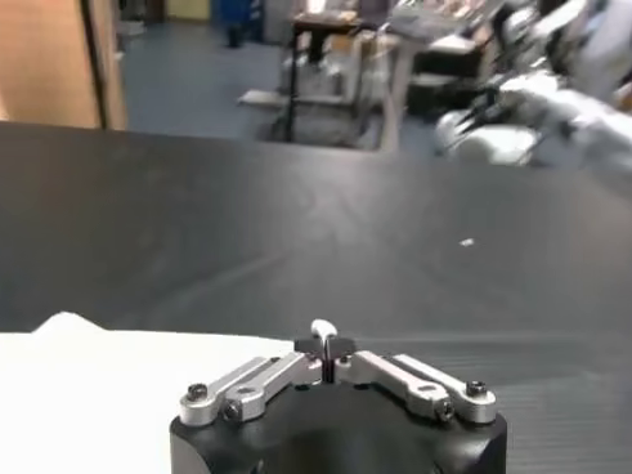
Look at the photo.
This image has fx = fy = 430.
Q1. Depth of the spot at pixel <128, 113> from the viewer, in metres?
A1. 2.809

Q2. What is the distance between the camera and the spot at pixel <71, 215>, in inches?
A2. 12.2

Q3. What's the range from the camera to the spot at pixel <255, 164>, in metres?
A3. 0.418

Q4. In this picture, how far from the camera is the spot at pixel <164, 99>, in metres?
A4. 3.137

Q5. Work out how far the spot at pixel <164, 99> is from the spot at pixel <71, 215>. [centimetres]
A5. 314.7

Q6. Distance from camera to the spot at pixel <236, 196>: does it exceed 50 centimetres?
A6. no

